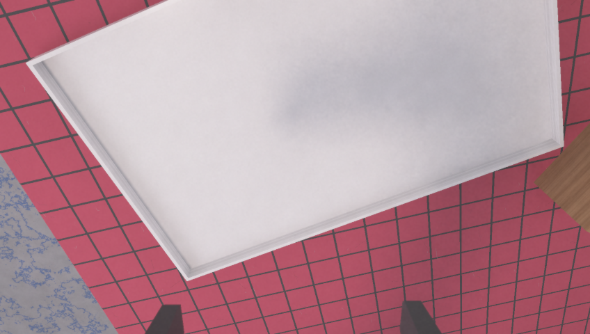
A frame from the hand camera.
How far is point (146, 67) from me, looking through this camera? Give it in centimeters.
about 26.7 centimeters
Depth estimate for point (114, 102), please. Give it in centimeters.
about 27.7 centimeters
what is distance between point (146, 67) and point (122, 122)
Give it in centimeters.
about 4.4 centimeters
